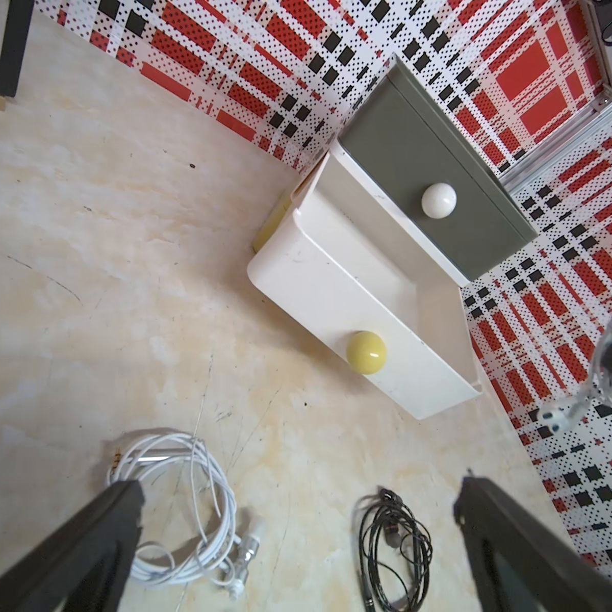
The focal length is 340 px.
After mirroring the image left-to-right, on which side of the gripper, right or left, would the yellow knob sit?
Left.

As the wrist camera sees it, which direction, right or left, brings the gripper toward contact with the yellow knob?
Right.

